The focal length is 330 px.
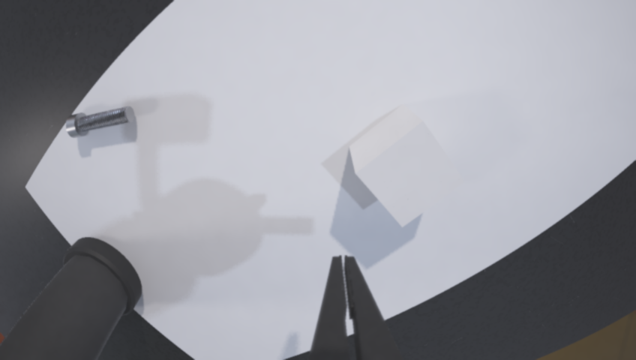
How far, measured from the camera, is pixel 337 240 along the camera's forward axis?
249mm

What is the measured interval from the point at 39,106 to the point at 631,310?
0.802 metres

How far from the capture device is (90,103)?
8.05 inches

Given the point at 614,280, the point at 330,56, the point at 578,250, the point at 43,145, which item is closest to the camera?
the point at 330,56

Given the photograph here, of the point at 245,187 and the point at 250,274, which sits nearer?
the point at 245,187

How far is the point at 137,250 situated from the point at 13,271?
0.861ft

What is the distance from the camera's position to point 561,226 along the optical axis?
246mm

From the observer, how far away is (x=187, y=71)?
197mm

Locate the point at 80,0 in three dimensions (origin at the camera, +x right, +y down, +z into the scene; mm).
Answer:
(-179, -135, 173)

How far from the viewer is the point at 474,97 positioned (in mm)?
201

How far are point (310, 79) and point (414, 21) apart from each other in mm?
76

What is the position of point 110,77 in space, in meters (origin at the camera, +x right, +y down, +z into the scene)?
(-0.152, -0.075, 0.197)

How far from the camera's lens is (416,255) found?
0.835 ft

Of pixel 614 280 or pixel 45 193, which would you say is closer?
pixel 45 193

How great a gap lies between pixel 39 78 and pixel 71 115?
0.202ft

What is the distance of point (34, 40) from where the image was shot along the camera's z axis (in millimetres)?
182

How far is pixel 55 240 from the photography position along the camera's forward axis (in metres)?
0.264
